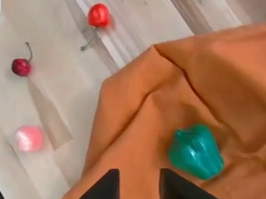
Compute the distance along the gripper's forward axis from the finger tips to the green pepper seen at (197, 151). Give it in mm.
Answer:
123
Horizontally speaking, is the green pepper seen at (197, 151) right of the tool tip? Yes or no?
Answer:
Yes
